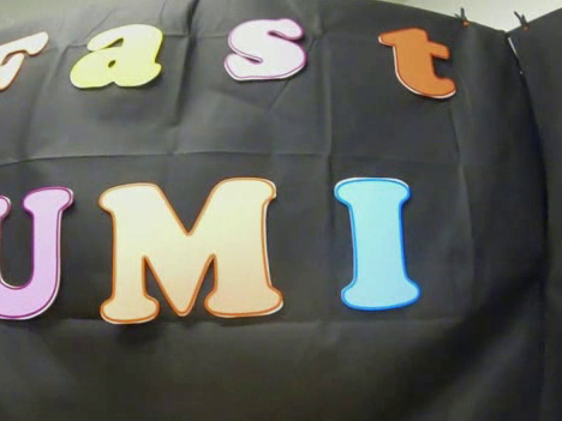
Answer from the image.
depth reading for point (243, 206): 778 mm
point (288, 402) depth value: 700 mm
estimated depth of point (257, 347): 714 mm
